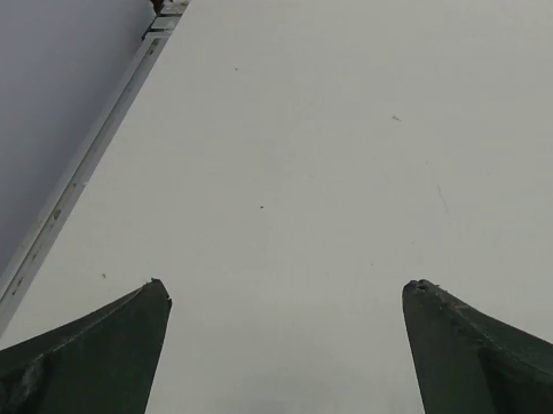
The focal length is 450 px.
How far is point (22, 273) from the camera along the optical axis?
1.077ft

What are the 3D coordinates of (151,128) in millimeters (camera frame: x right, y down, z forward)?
(-102, -64, 379)

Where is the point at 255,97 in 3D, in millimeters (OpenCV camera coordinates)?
(-17, -92, 386)

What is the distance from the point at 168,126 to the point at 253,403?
0.238 metres

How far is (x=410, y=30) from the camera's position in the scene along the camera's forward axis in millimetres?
420

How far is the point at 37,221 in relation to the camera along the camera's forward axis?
362mm

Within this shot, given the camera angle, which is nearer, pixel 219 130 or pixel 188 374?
pixel 188 374

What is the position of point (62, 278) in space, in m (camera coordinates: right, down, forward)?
(-0.139, 0.047, 0.295)

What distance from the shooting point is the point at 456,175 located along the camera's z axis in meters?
0.303

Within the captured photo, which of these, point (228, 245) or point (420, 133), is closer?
point (228, 245)

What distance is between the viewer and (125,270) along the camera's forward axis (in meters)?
0.291

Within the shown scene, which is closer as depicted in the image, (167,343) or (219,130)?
(167,343)

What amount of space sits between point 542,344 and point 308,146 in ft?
0.873

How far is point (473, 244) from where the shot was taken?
10.52 inches

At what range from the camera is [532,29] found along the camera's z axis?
15.60 inches

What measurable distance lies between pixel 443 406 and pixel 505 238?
0.621 ft

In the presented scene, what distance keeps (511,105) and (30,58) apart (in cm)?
38.0

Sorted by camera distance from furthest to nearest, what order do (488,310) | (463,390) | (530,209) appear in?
1. (530,209)
2. (488,310)
3. (463,390)

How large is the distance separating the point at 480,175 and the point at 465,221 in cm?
4.2

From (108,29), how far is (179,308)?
1.095 ft

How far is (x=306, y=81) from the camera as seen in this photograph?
391mm

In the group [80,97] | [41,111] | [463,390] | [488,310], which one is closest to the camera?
[463,390]

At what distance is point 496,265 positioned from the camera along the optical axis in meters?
0.255
